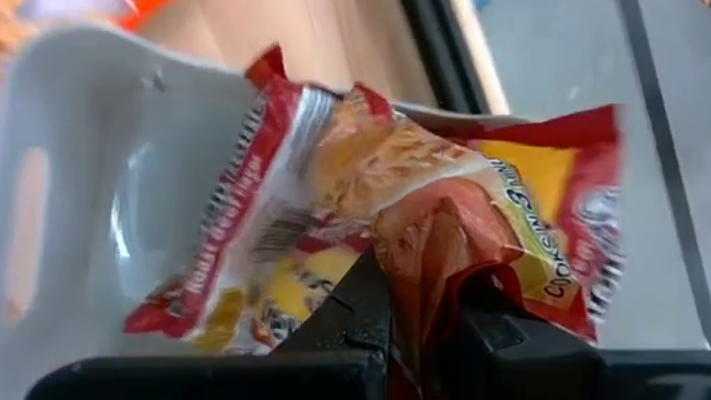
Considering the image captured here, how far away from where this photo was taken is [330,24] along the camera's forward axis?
0.23m

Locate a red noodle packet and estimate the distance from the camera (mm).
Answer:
(484, 222), 80 mm

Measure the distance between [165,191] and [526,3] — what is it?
4.274 feet

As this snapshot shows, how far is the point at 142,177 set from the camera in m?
0.21

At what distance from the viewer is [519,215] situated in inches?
3.34

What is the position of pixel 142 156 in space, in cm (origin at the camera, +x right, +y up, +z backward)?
(-10.0, 2.1, -21.1)

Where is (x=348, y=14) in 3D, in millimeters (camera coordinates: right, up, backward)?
(-4, 99, -233)

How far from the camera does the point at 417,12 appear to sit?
9.02 inches

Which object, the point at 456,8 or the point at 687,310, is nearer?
the point at 456,8

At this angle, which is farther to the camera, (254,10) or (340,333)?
(254,10)

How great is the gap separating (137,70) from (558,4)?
1.39 meters

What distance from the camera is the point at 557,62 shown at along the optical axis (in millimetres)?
1285

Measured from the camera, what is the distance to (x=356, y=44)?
0.23m

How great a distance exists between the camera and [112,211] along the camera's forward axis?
210 millimetres

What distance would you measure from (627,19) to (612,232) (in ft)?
4.98

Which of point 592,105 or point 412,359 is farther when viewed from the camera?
point 592,105

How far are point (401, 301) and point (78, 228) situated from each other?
0.18 meters

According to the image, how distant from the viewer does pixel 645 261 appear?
4.808 feet
